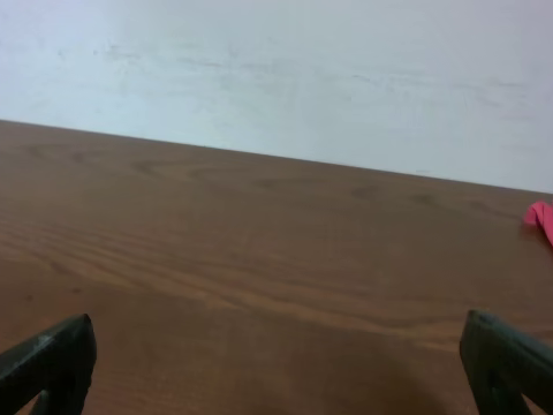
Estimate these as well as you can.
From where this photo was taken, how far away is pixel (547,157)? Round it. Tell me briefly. Roughly 53 cm.
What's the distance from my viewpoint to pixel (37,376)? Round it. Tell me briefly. 7 cm.
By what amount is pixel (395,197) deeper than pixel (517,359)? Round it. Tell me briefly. Something like 45 cm.
